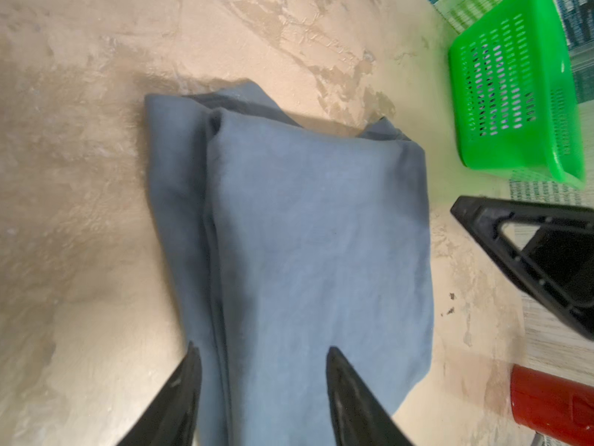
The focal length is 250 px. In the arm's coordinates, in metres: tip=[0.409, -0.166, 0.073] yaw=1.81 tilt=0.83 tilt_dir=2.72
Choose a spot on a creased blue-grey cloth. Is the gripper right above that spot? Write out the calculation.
Creased blue-grey cloth: at (290, 212)
Where the gripper would land: (227, 340)
Offset right in the image ~ 0.034 m
Offset up in the image ~ 0.059 m
Image right, in the arm's axes = (cos(yaw), sin(yaw)) = (cos(1.81), sin(1.81)) = (-0.237, 0.972)
Image up, in the arm's axes = (-sin(yaw), cos(yaw)) = (-0.972, -0.237)
Move = offset right * image right + offset up * image up = 0.034 * (-0.237, 0.972) + 0.059 * (-0.972, -0.237) = (-0.065, 0.019) m
Goal = tip + move = (0.409, -0.166) + (-0.065, 0.019) = (0.344, -0.147) m
Length of the move = sqrt((-0.065)**2 + 0.019**2) = 0.068 m
Lined up (within 0.02 m)? 0.068 >= 0.02, so no
